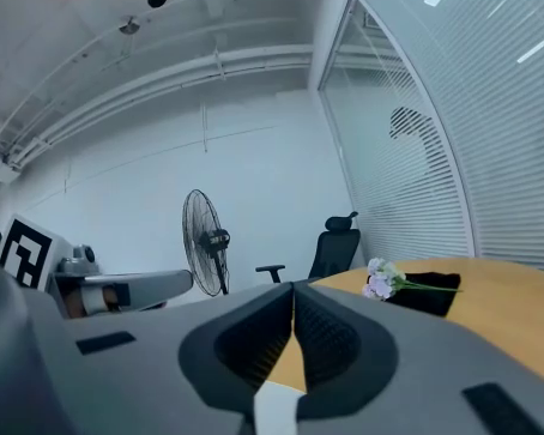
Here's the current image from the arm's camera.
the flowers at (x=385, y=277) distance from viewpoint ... 0.48 meters
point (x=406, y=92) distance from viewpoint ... 0.61 meters
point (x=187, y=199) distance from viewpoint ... 1.30 meters
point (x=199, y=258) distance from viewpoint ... 1.37 meters
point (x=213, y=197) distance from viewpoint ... 1.89 meters
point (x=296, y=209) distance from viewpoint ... 1.81 meters
